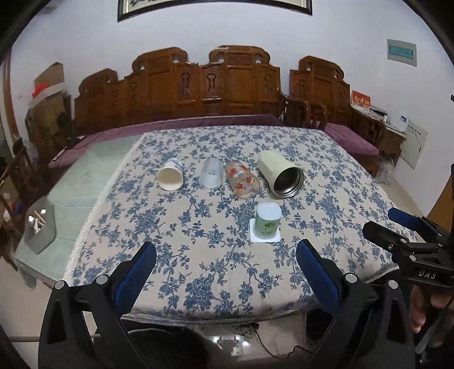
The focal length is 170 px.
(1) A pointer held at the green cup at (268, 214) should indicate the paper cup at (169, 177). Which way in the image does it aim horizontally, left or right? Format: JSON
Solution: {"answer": "left"}
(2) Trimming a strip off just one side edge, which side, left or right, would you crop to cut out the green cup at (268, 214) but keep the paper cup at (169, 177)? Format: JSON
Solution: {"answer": "right"}
